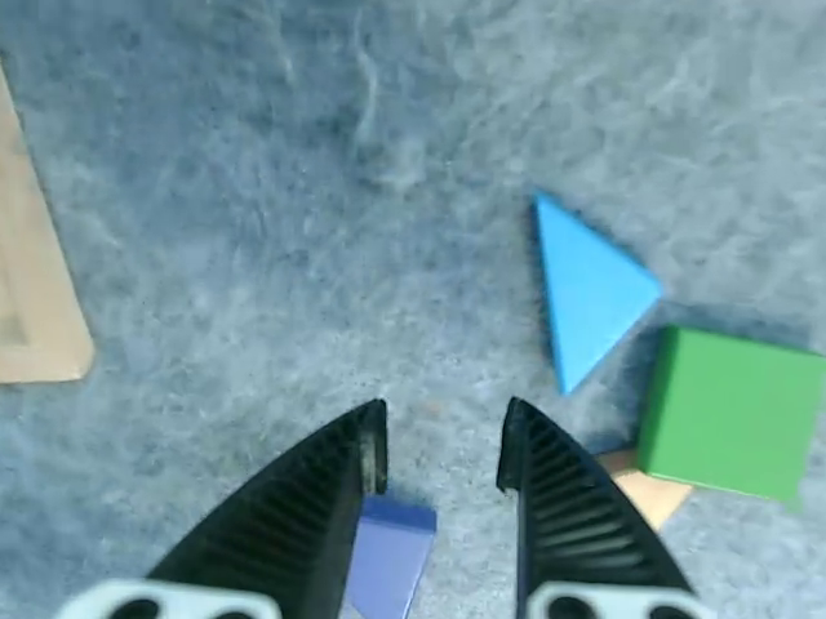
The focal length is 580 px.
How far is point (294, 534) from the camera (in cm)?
8.7
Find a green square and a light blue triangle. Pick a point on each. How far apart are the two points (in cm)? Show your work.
Green square: at (731, 409), depth ≈ 13.1 cm
Light blue triangle: at (586, 289), depth ≈ 12.5 cm
Offset across the image ≈ 4.3 cm
Depth offset = 13.1 − 12.5 = 0.6 cm
Total distance = √(offset across the image² + depth offset²) = √(4.3² + 0.6²) = 4.3 cm
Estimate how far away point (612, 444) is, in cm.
15.0
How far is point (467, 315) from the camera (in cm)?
13.7
